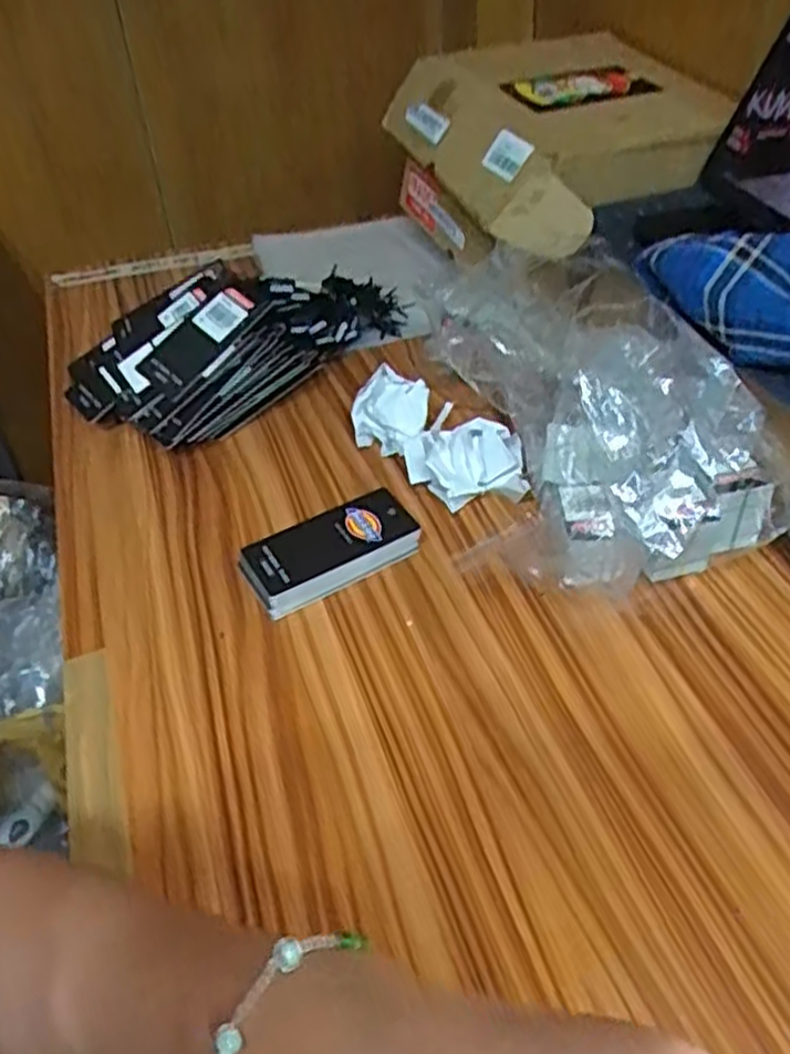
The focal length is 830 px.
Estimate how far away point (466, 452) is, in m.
0.550
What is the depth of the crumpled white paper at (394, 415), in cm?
60.8
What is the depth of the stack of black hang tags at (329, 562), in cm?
53.5
